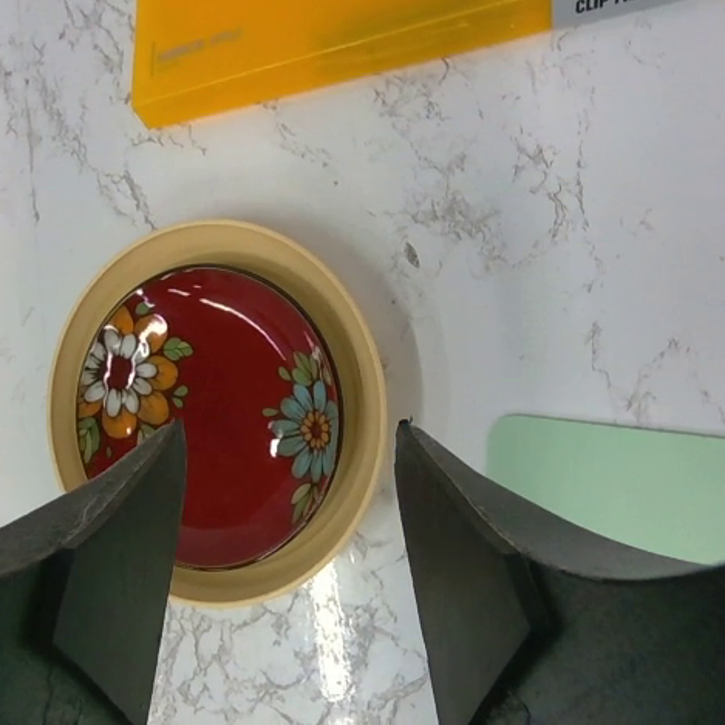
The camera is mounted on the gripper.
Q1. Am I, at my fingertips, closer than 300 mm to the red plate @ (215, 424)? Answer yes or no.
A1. yes

